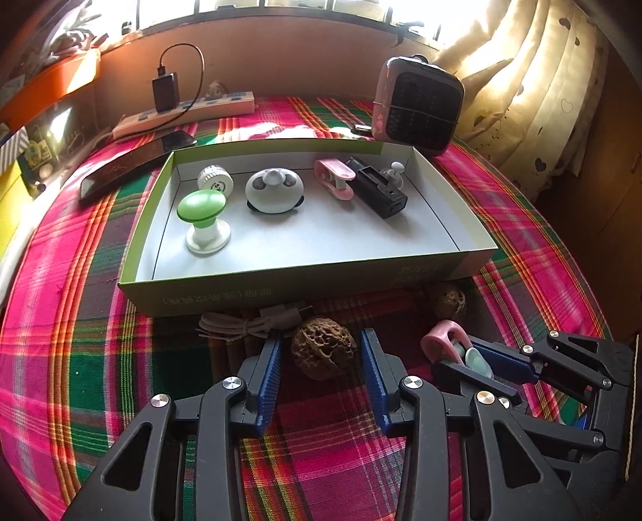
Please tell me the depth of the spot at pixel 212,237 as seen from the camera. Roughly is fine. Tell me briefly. Depth: 16 cm.
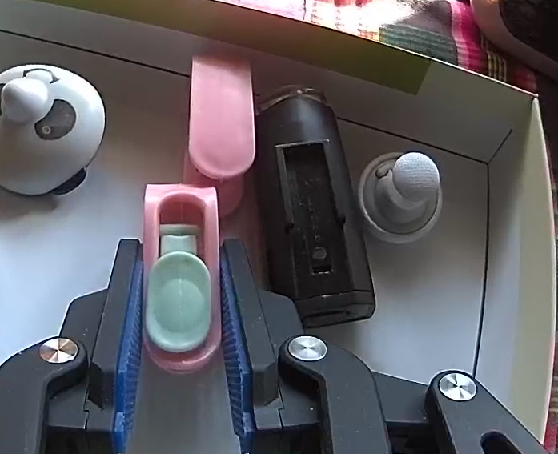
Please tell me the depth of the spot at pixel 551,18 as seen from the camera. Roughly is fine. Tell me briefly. Depth: 17 cm.
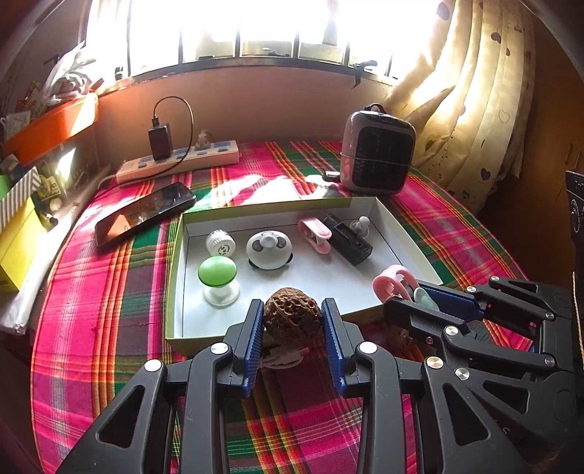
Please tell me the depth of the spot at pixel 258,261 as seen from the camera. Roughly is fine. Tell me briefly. Depth: 22 cm.
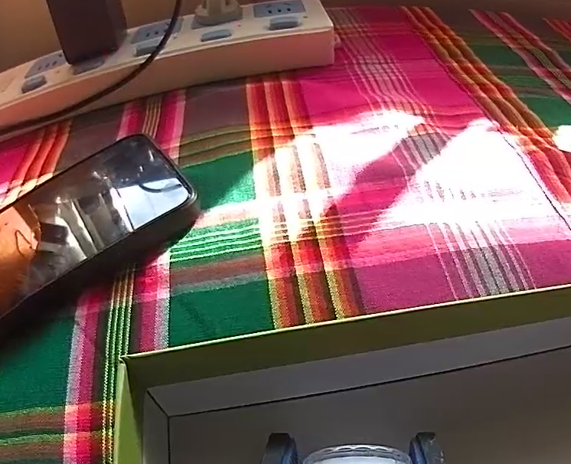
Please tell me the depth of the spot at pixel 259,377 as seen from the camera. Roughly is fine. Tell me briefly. Depth: 12 cm.
